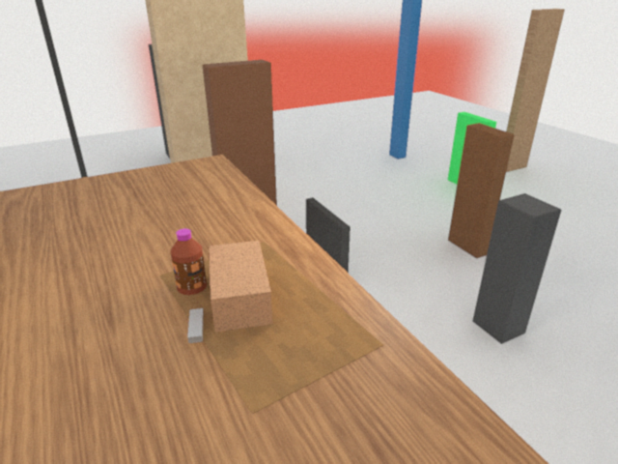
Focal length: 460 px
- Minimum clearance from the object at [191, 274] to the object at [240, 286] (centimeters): 1.3 centimetres
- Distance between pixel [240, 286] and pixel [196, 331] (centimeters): 12.0 centimetres
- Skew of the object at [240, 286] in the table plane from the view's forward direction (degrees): 12°
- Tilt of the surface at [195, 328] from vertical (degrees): 90°
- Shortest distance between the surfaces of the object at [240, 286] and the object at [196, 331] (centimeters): 2.2 centimetres
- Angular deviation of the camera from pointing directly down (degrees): 61°
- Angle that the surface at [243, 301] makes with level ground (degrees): 90°
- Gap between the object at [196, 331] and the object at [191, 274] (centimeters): 7.2 centimetres
